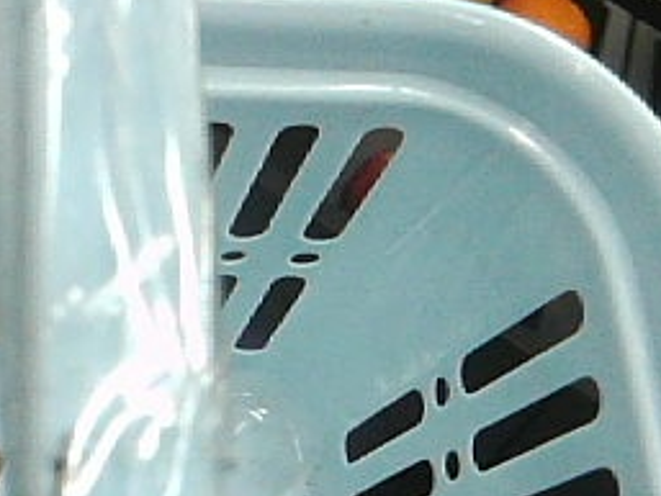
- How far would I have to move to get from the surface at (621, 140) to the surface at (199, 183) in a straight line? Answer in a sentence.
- The surface at (199, 183) lies at a distance from the surface at (621, 140) of about 0.153m.
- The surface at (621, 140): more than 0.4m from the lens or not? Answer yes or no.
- no
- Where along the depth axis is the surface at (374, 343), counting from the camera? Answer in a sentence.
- The estimated depth of the surface at (374, 343) from the camera is 0.303m.
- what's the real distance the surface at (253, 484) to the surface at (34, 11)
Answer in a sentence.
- The distance of the surface at (253, 484) from the surface at (34, 11) is about 0.272m.
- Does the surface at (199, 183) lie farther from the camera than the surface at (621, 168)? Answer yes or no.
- no
